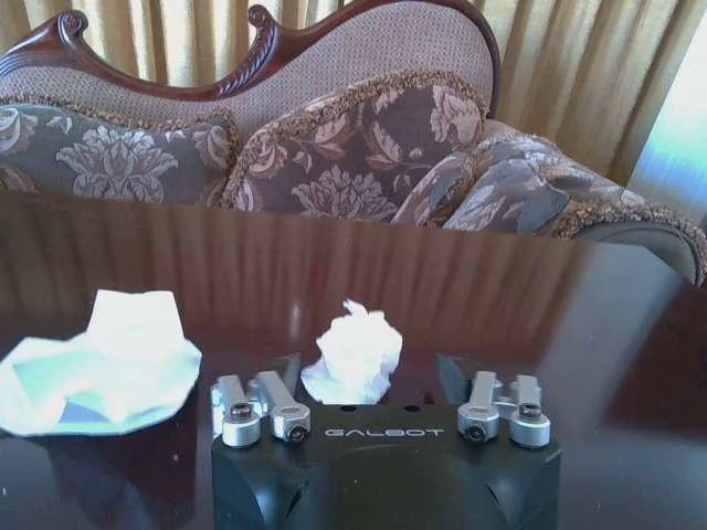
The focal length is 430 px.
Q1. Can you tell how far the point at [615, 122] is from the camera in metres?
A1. approximately 2.07 m

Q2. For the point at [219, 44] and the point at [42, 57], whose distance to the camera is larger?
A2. the point at [219, 44]

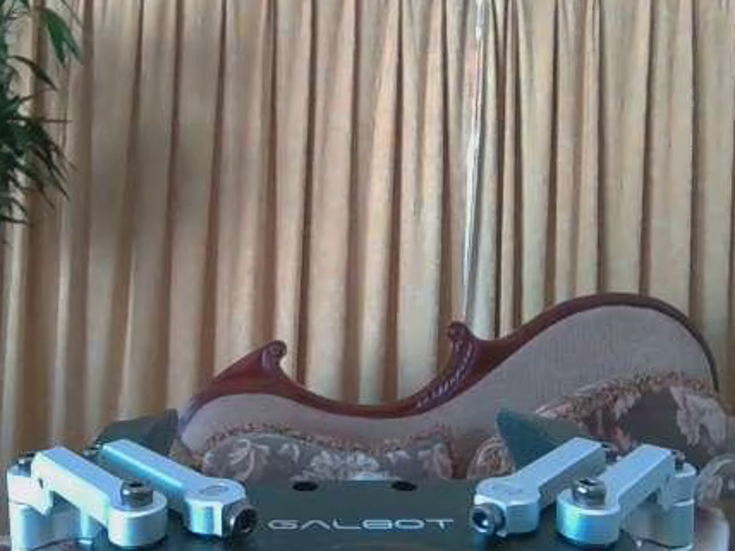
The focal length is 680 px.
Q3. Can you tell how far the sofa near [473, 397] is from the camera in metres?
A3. approximately 2.09 m

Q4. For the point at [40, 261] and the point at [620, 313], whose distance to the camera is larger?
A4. the point at [40, 261]

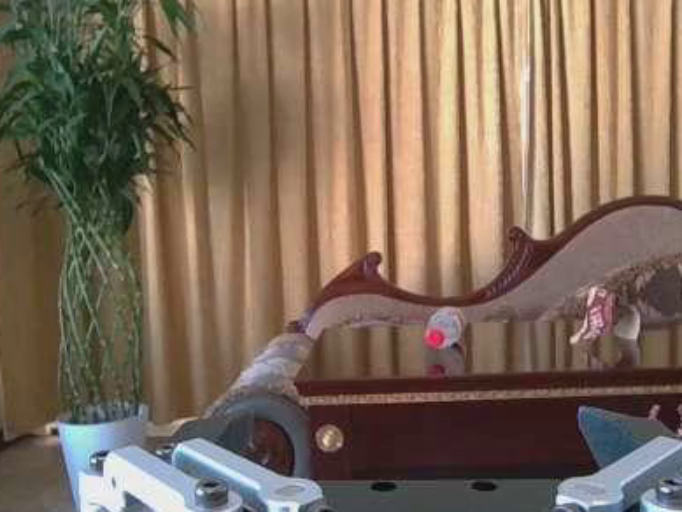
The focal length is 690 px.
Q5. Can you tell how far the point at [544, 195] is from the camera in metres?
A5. approximately 3.15 m

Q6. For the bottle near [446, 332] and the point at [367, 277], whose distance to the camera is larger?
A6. the point at [367, 277]

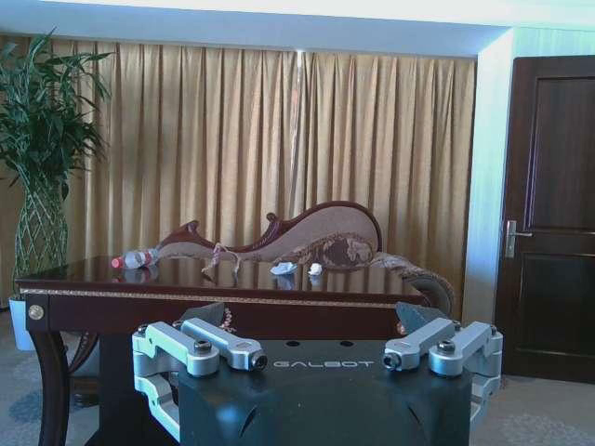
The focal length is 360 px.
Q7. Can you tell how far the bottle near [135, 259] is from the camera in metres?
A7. approximately 1.23 m

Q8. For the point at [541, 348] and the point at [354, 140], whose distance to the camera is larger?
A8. the point at [354, 140]

